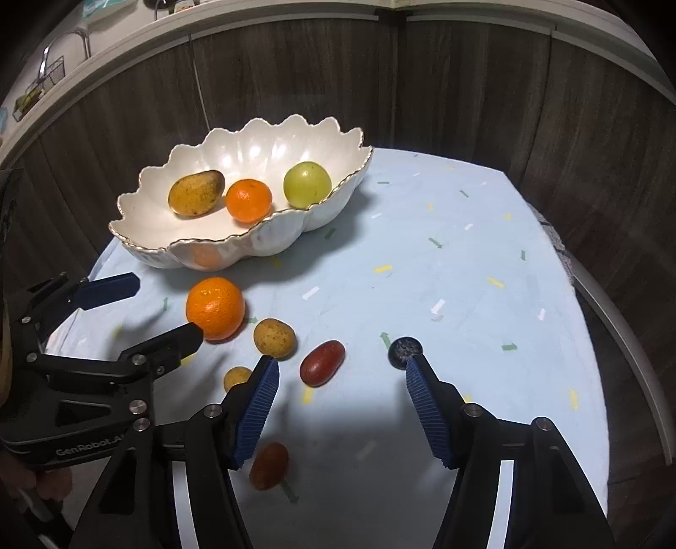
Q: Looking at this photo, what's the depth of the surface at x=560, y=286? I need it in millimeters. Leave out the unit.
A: 178
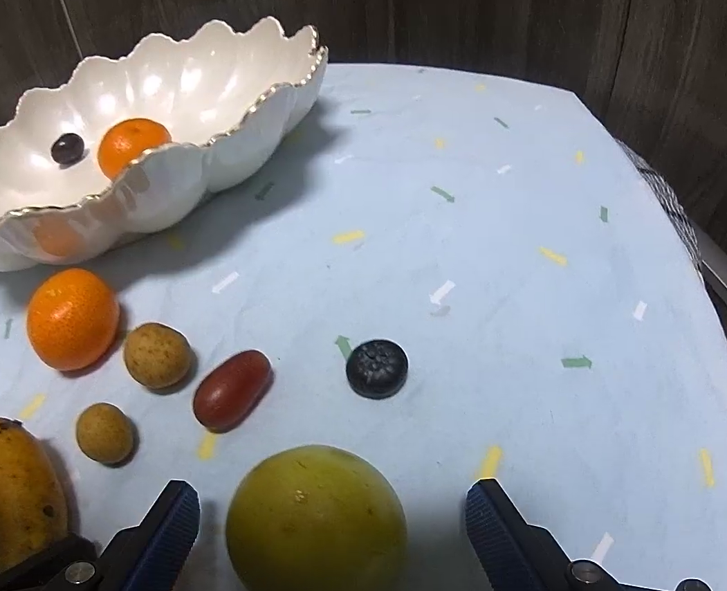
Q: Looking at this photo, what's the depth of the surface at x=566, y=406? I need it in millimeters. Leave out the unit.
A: 139
